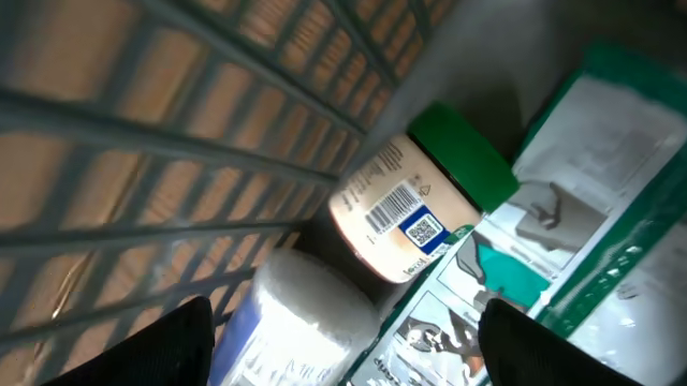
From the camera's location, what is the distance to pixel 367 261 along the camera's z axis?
17.4 centimetres

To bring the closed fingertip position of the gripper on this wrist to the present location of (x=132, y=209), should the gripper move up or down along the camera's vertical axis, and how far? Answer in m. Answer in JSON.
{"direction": "up", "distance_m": 0.029}

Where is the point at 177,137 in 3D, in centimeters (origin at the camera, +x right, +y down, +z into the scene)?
(-5.3, -1.8, 11.0)

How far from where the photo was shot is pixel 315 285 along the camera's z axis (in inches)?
8.03

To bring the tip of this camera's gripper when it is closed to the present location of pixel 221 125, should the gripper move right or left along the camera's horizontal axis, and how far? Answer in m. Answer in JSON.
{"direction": "left", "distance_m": 0.043}

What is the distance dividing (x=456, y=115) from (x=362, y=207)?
65 millimetres

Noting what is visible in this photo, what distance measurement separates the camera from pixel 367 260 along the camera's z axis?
174mm

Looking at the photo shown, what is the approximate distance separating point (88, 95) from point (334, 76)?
0.100 meters

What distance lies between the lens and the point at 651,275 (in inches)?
7.18

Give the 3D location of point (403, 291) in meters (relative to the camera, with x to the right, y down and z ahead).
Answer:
(0.037, 0.063, 0.227)

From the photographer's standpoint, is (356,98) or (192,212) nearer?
(192,212)

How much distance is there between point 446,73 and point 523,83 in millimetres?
45

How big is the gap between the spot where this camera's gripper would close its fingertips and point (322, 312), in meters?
0.096

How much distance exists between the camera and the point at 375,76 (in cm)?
18.9

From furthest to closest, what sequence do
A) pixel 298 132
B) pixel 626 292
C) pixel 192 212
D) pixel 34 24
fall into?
pixel 626 292 → pixel 298 132 → pixel 192 212 → pixel 34 24

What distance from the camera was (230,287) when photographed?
0.201 meters

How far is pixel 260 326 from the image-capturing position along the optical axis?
7.17 inches

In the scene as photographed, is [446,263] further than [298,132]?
Yes

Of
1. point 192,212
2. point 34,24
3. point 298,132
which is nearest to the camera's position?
point 34,24

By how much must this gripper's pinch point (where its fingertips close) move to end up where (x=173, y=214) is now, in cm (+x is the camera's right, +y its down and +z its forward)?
(-6.3, -2.6, 3.4)

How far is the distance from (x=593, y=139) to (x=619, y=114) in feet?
0.061

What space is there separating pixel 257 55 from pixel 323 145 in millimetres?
79

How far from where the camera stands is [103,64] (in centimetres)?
8.0

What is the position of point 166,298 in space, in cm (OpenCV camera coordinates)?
(-8.1, 4.8, 15.7)

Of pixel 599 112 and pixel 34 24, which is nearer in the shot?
pixel 34 24

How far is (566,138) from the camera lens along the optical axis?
7.64 inches

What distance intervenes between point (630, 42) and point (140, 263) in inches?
10.45
